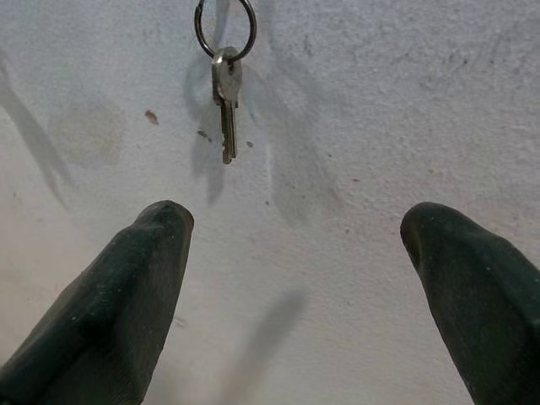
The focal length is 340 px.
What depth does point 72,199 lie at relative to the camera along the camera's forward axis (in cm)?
26.1

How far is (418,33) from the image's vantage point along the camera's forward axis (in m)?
0.108

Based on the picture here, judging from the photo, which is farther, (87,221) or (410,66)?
(87,221)

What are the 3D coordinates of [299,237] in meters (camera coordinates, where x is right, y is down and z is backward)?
(0.014, 0.021, -0.175)

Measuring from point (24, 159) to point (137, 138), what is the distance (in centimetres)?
13.6

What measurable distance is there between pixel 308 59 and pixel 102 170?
164 mm

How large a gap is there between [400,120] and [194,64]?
0.092 meters

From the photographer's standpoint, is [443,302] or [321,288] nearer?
[443,302]

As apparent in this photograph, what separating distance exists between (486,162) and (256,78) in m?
0.091

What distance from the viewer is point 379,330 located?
0.182m

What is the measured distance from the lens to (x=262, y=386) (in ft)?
0.885

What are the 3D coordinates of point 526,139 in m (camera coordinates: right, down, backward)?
(0.081, -0.018, -0.108)

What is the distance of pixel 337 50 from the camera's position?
12.1 cm

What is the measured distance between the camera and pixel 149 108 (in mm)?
179

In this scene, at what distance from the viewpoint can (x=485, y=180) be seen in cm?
11.9

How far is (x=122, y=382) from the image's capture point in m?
0.063

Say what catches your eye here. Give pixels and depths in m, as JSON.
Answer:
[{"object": "silver key", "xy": [225, 106], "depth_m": 0.141}]

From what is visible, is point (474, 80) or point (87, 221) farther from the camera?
point (87, 221)
